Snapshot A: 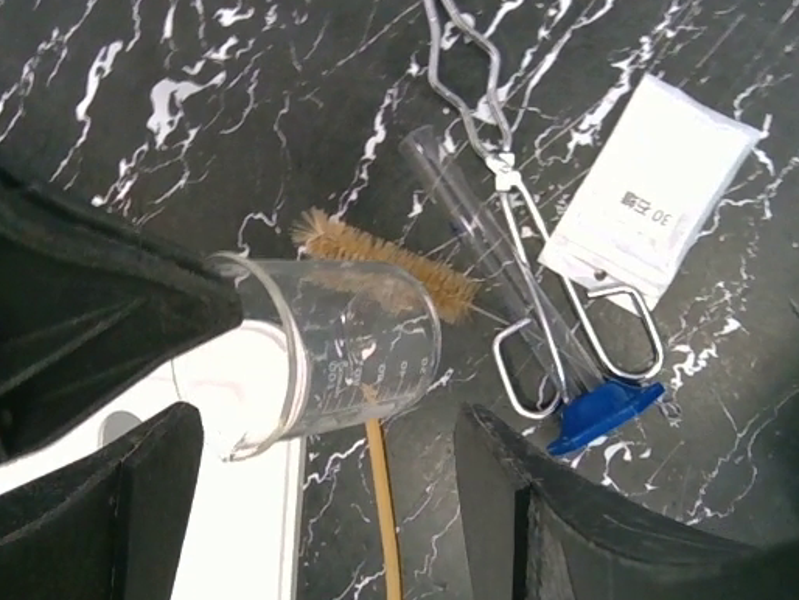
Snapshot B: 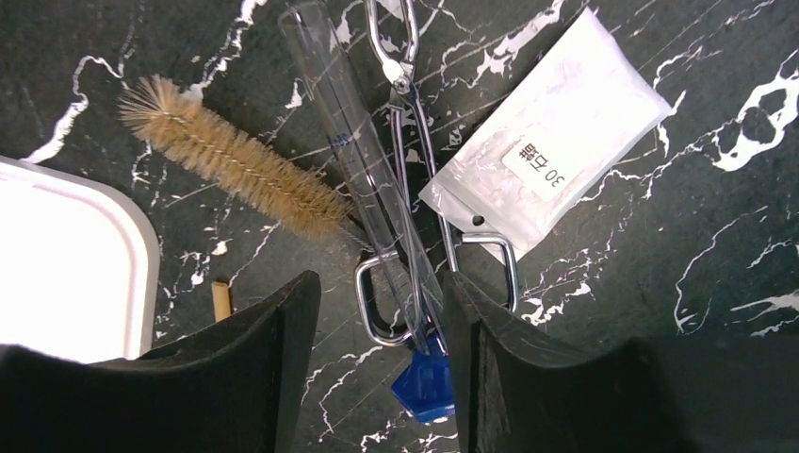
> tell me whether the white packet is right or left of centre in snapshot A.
right
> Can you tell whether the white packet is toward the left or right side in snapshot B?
right
